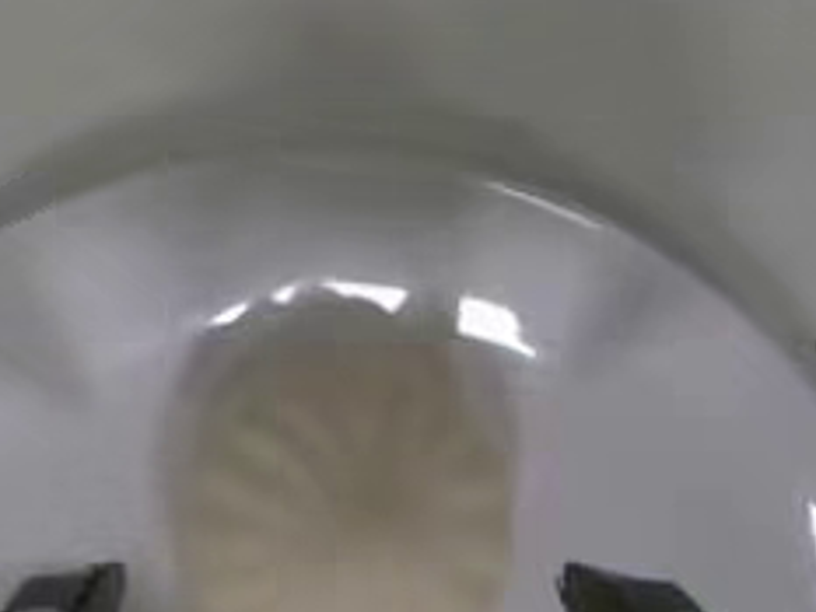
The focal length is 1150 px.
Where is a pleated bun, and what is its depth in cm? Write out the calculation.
Pixel: (337, 498)
Opposite edges: (173, 496), (513, 496)
Apparent size = 513 − 173 = 340 px
True size ≈ 8.3 cm
Depth = focal length × true size ÷ apparent size = 1150 × 8.3 ÷ 340 = 28.1 cm
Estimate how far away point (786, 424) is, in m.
0.278
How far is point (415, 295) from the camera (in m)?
0.274
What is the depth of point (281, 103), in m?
0.284
